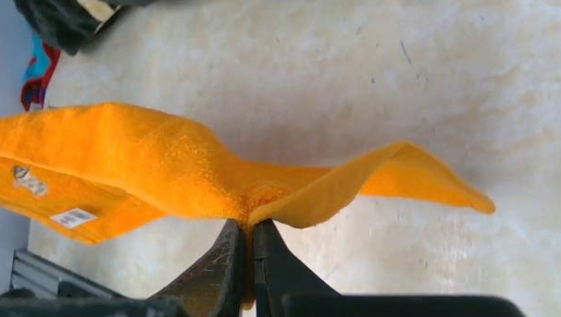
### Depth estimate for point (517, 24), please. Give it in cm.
About 32.8cm from the camera.

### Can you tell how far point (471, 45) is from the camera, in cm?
34.6cm, roughly.

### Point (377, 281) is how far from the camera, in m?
0.371m or so.

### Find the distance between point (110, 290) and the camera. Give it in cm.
60.8cm from the camera.

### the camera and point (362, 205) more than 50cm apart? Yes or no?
No.

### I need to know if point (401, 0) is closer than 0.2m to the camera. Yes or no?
No.

